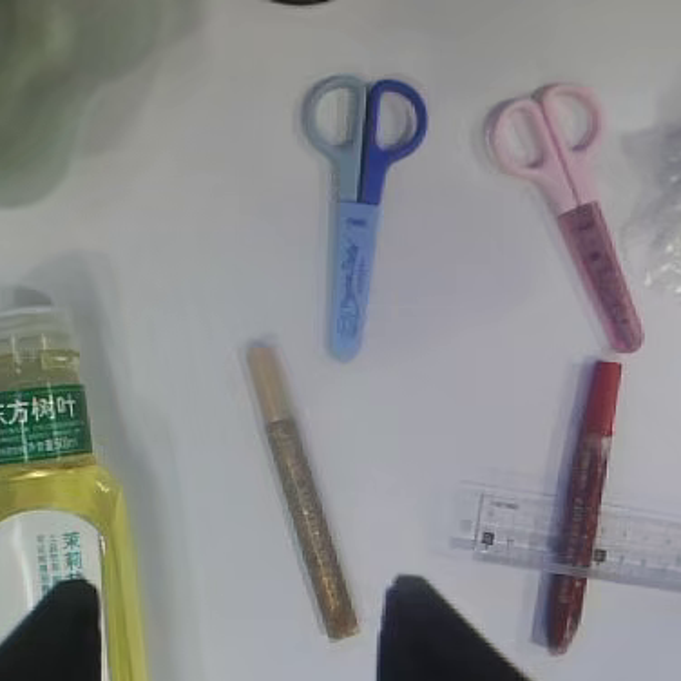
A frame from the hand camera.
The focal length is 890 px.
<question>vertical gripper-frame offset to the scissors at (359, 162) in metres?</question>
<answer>Target offset 0.032 metres up.</answer>
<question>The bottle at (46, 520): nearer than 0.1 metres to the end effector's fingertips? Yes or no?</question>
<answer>no</answer>
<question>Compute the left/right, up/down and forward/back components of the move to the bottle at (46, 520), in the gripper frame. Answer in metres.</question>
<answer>Go 0.068 metres left, 0.080 metres down and 0.181 metres forward.</answer>
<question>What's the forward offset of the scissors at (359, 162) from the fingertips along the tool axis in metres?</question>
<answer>0.298 metres from the fingertips.</answer>
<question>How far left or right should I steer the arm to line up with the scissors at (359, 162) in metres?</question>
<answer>From here, 0.054 metres right.</answer>
